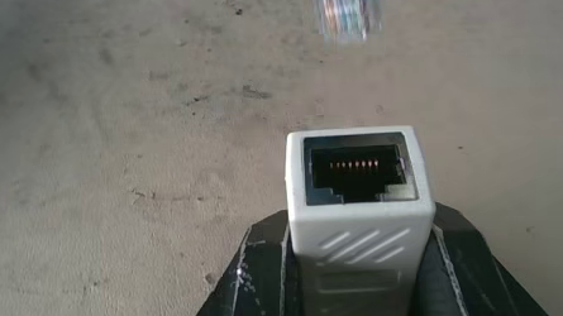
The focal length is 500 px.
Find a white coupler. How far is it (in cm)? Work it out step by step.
Position in the image: (357, 224)
Endpoints: (289, 232), (432, 223)
Size in pixels = √((432 − 289)² + (232 − 223)²) = 143 px
Actual size ≈ 2.1 cm
Depth = focal length × actual size ÷ size in pixels = 500 × 2.1 ÷ 143 = 7.3 cm
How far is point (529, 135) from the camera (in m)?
0.12
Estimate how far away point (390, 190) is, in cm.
7.4
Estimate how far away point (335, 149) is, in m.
0.08
